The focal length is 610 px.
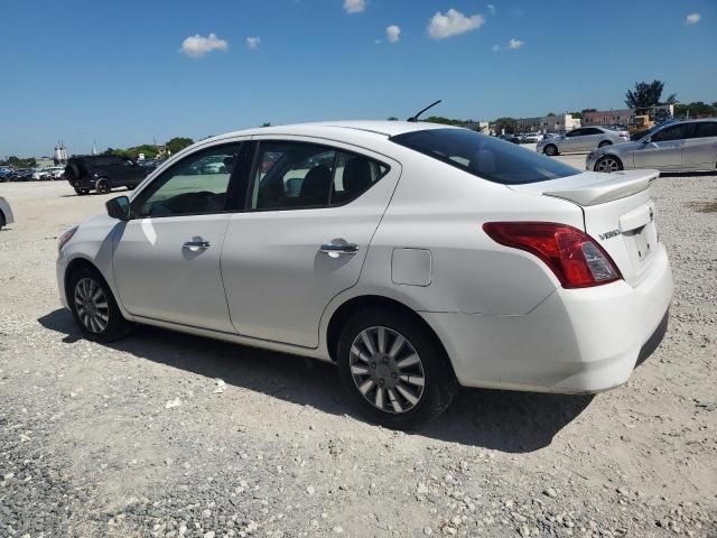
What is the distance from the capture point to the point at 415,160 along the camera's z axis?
3258mm

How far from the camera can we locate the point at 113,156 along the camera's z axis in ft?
92.8

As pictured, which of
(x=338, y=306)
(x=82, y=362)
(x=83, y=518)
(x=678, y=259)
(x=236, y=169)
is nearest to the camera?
(x=83, y=518)

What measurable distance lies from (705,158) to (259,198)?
1557 centimetres

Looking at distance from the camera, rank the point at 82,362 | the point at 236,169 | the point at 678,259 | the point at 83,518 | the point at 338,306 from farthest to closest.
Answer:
the point at 678,259
the point at 82,362
the point at 236,169
the point at 338,306
the point at 83,518

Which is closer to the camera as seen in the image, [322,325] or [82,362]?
[322,325]

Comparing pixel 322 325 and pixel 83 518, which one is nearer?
pixel 83 518

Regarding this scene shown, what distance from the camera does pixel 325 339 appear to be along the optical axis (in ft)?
11.6

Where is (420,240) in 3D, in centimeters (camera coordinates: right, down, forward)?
(31, -14, 305)

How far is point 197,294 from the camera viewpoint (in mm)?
4137

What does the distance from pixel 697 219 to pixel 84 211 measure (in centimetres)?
1681

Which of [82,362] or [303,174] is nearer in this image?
[303,174]

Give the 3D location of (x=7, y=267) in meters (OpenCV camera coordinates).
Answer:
(-5.37, -0.03, 9.32)

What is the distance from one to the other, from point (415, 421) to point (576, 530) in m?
1.02

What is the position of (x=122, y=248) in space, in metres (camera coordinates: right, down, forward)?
(-1.79, -0.16, 4.63)

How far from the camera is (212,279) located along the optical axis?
400cm

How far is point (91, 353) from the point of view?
494cm

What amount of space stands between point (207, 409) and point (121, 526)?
1.17 meters

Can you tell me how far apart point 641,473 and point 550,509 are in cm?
55

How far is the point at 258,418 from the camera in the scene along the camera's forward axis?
12.0 feet

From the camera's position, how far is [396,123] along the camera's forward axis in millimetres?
3977

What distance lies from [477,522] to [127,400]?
250cm

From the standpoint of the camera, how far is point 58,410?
3.90 m
